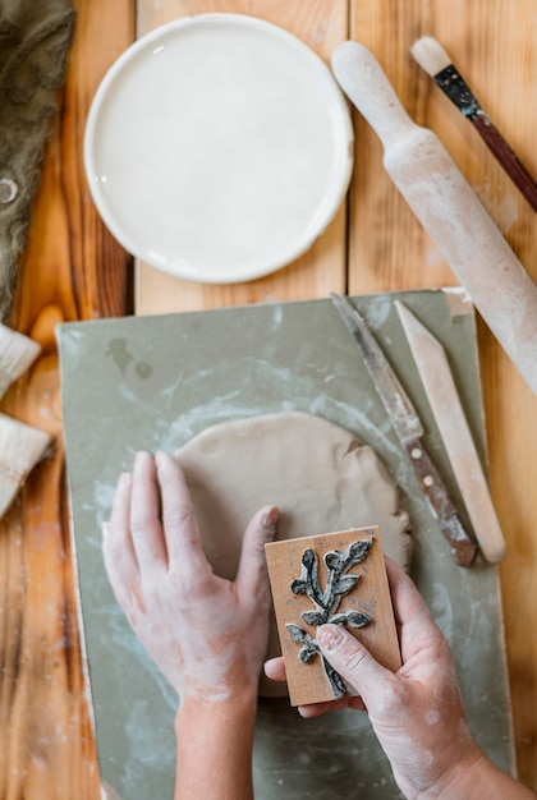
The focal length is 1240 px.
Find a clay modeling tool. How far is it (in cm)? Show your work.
Location: (409, 433)
Edges: (333, 293), (468, 564)
Size in the image = √((468 - 333)² + (564 - 293)²) = 303 px
Actual size ≈ 21.9 cm
Depth = focal length · actual size / size in the image = 1240 · 21.9 / 303 = 89.6 cm
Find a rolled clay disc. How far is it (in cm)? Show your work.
Location: (289, 483)
Edges: (187, 476), (407, 516)
Size in the image = √((407 - 187)² + (516 - 476)²) = 224 px
Actual size ≈ 16.2 cm
Depth = focal length · actual size / size in the image = 1240 · 16.2 / 224 = 89.7 cm
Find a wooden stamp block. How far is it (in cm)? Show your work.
Location: (330, 598)
Edges: (320, 700), (338, 532)
Size in the image = √((338 - 320)² + (700 - 532)²) = 169 px
Actual size ≈ 10.5 cm
Depth = focal length · actual size / size in the image = 1240 · 10.5 / 169 = 77.0 cm
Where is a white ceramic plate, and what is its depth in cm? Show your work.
Location: (217, 147)
Edges: (136, 254), (299, 42)
Size in the image = √((299 - 136)² + (254 - 42)²) = 267 px
Actual size ≈ 19.5 cm
Depth = focal length · actual size / size in the image = 1240 · 19.5 / 267 = 90.6 cm
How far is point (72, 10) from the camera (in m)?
0.913
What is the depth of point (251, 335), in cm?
91.1
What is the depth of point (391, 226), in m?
0.911
